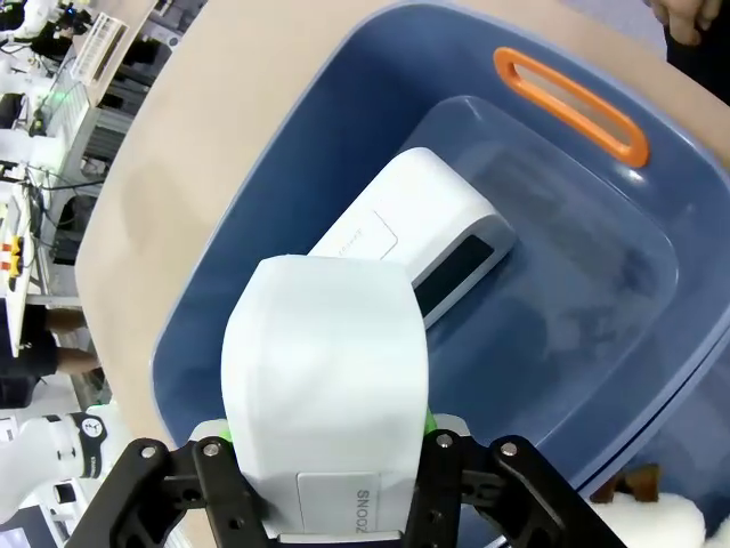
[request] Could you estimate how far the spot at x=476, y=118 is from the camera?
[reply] 23.4 centimeters
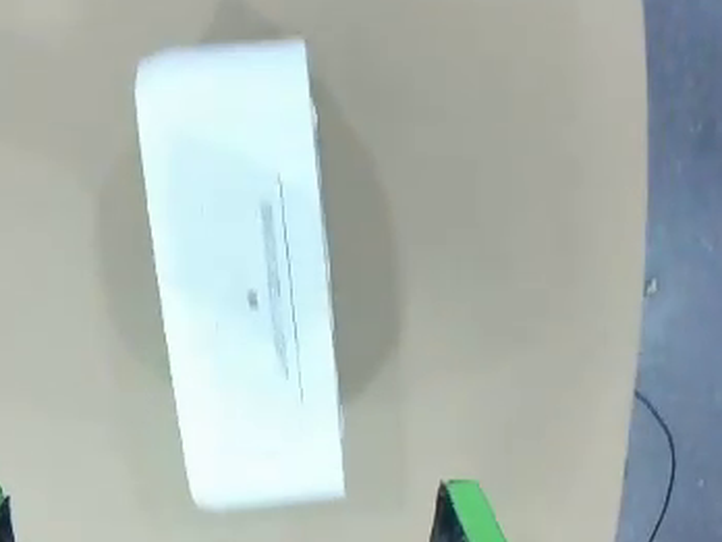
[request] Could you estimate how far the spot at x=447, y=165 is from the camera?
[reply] 26.7 centimeters
